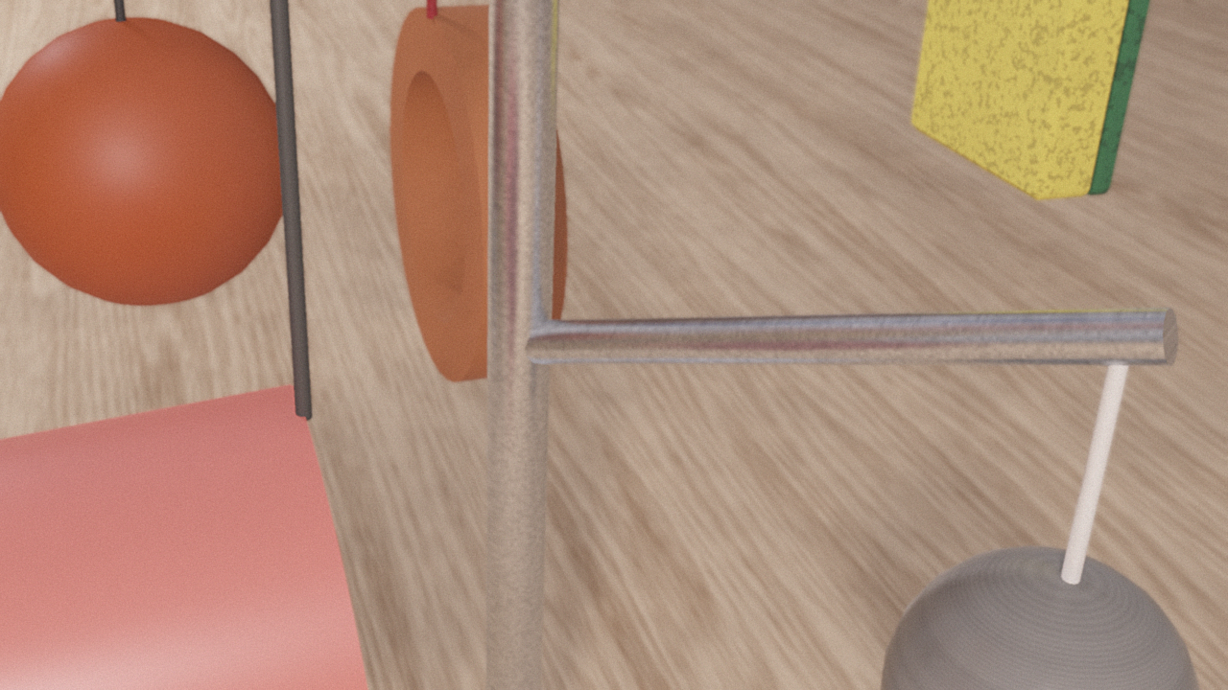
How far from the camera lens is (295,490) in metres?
0.221

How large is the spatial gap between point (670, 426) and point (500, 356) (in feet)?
1.321

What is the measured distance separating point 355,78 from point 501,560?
1.030 m

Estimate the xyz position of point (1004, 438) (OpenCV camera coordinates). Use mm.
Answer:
(209, 50, 747)

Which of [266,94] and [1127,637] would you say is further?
[266,94]

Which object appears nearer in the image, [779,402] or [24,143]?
[24,143]

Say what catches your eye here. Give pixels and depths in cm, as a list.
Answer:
- ball (139, 161): 29.5 cm

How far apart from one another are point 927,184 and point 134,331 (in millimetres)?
622

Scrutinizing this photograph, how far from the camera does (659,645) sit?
57.5 cm

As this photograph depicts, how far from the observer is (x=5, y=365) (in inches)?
30.40

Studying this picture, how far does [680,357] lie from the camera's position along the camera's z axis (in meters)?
0.318

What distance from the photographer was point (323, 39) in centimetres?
145.7

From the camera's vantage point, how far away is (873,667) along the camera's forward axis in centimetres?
56.8

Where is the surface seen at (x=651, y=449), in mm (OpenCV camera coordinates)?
(19, 54, 719)

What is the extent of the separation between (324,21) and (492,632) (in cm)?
125.7

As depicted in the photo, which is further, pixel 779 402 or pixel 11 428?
pixel 779 402

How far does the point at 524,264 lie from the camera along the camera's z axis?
13.14 inches

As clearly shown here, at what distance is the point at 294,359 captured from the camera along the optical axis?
0.754 feet
